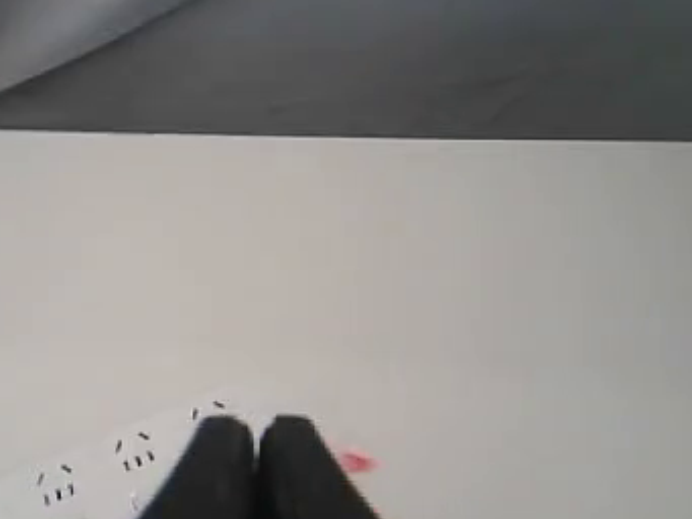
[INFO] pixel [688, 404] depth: 518 millimeters.
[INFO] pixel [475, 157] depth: 691 millimeters.
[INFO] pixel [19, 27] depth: 986 millimeters.
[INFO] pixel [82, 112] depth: 1051 millimeters.
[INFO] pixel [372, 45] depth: 945 millimeters.
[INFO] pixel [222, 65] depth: 984 millimeters.
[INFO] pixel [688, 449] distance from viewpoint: 499 millimeters.
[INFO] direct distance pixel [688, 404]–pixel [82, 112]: 735 millimeters.
